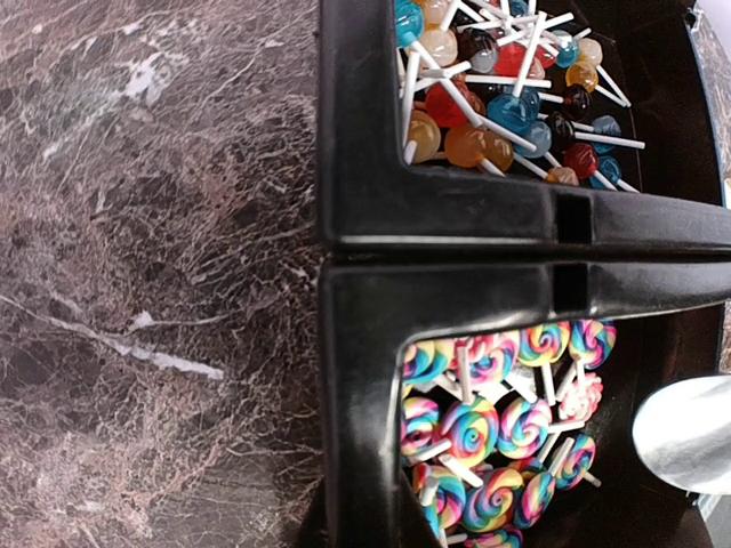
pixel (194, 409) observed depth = 0.153 m
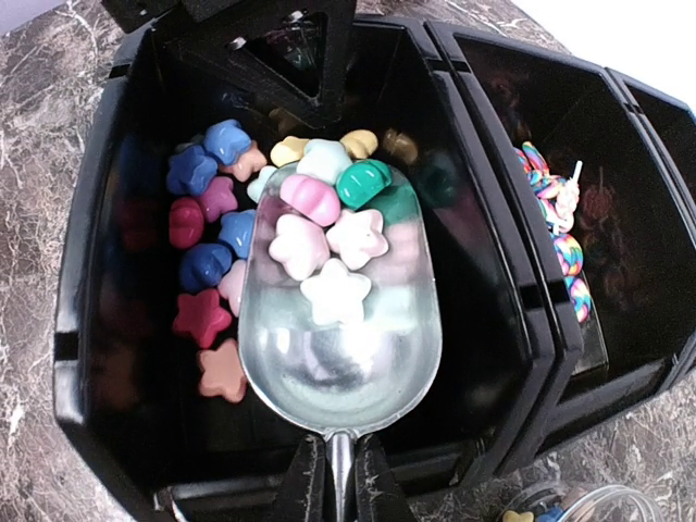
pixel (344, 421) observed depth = 0.089 m
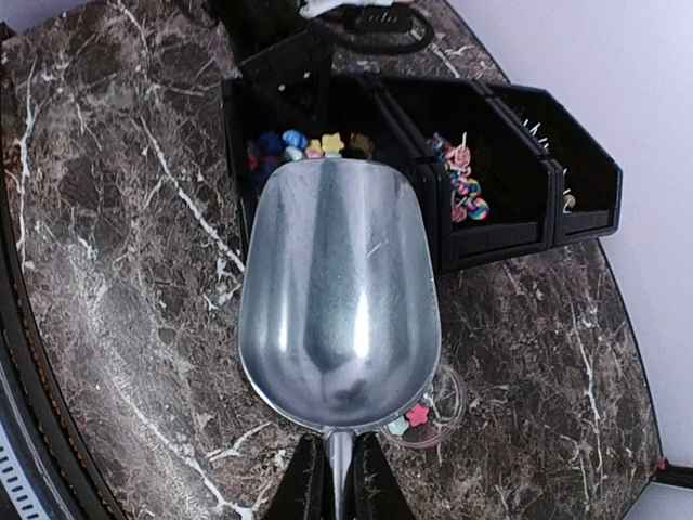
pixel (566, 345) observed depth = 0.421 m
